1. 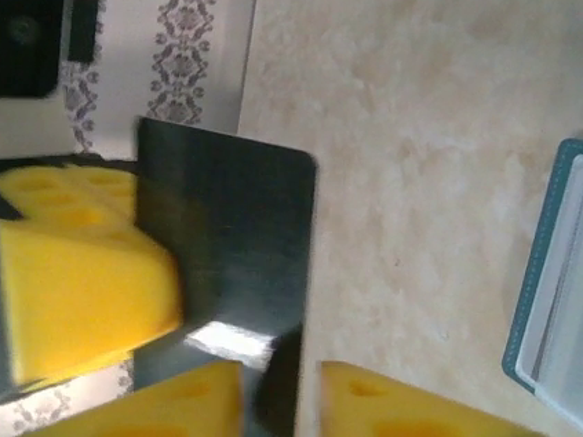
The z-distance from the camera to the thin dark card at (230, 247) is 95 millimeters.
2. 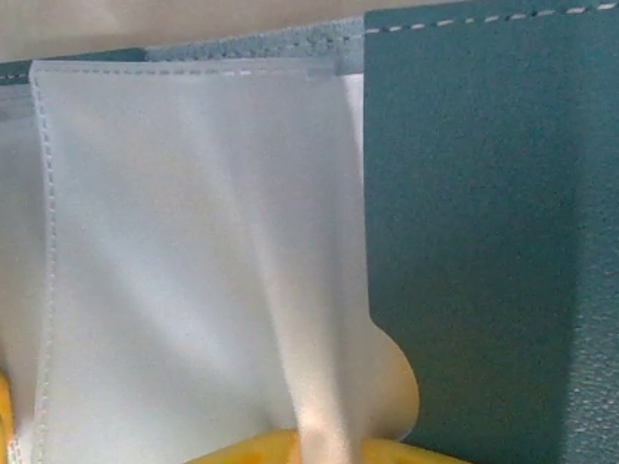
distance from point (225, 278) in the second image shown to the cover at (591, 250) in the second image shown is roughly 62 millimeters
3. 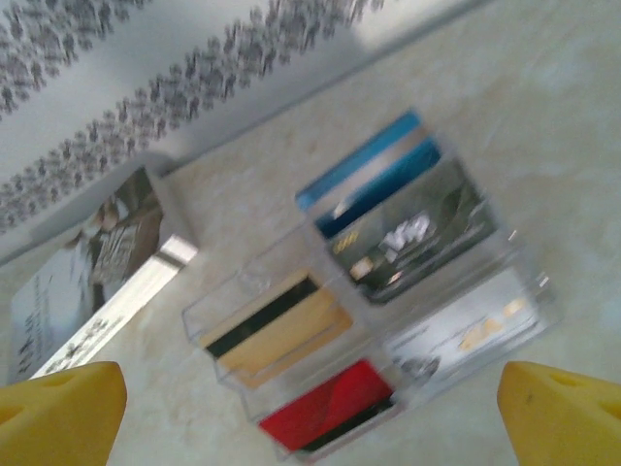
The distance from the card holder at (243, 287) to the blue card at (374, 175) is 203 millimeters.
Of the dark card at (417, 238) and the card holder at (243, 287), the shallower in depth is the dark card.
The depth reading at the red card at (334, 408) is 246 millimeters.
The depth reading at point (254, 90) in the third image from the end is 614 millimeters.
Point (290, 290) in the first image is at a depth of 88 millimeters.
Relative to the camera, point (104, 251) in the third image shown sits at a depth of 461 millimeters.
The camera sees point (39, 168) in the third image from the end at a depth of 146 millimeters.
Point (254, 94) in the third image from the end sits 613 millimeters from the camera.
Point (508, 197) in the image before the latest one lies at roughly 80 millimeters from the camera.
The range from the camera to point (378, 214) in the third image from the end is 355 millimeters.
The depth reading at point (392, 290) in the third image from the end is 336 millimeters.
